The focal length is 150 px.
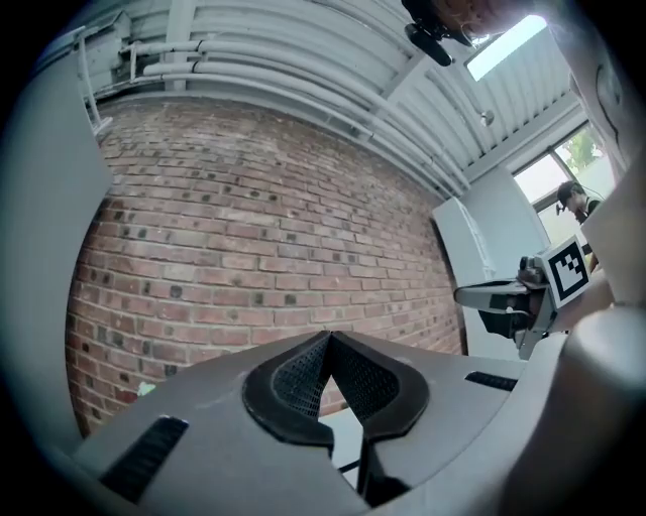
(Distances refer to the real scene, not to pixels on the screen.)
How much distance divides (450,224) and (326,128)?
133.9 cm

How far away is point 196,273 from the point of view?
385mm

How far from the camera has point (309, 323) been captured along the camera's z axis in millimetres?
493

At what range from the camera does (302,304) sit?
50.6 cm

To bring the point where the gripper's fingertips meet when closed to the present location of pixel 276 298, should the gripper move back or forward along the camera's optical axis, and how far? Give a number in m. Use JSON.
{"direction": "forward", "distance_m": 0.364}

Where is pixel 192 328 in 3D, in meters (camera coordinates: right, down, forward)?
(-0.377, 0.202, 0.329)

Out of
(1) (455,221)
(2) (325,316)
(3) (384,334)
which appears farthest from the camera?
(1) (455,221)

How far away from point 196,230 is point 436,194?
103.50 inches

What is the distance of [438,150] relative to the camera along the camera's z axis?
3.881 ft

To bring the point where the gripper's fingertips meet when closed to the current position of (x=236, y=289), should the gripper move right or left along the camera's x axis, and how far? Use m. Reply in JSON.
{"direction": "left", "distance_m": 0.282}

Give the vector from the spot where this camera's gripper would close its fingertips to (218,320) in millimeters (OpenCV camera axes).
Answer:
(-318, 132, 262)

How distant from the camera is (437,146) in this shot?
3.780 feet

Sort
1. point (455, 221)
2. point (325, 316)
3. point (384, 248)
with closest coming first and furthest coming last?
1. point (325, 316)
2. point (384, 248)
3. point (455, 221)

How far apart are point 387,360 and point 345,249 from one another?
0.623 metres

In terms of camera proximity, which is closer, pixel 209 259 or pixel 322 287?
pixel 209 259

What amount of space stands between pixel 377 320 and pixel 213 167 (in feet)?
3.194

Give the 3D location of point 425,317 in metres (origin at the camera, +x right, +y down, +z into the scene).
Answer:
(0.585, 0.358, 0.772)

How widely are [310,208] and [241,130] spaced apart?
2.133 ft

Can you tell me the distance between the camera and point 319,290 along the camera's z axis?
0.553 m

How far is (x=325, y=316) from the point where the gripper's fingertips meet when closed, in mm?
446

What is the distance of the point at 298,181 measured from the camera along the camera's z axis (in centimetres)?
69.9

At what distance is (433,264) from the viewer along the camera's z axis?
102.0cm

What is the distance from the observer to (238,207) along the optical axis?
52.0 cm

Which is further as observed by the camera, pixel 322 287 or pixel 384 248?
pixel 384 248

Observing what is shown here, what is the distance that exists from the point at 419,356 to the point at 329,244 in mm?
594

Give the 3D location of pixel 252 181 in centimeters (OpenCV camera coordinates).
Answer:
(-31.3, -32.5, 58.4)

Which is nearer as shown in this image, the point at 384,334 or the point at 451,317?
the point at 384,334
